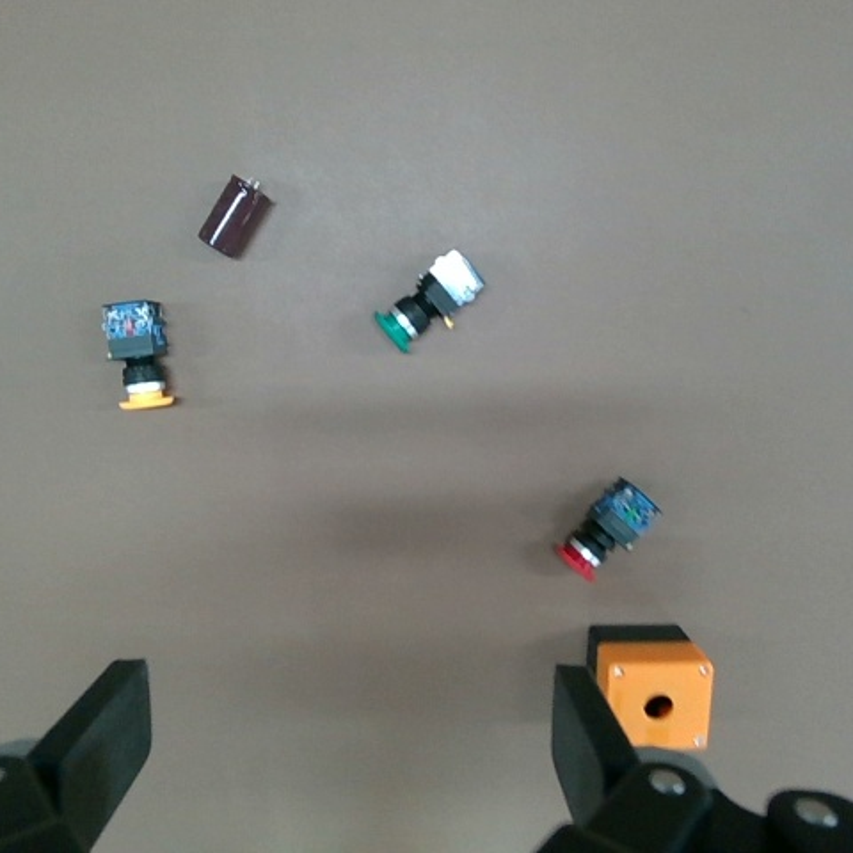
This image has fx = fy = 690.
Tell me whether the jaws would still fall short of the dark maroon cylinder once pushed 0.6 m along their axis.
No.
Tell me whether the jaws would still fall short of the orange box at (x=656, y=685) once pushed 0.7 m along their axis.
No.
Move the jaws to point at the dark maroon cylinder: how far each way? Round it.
Left 0.10 m, up 0.18 m.
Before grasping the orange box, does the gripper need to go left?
No.
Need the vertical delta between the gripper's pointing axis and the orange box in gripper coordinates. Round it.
Down 0.17 m.
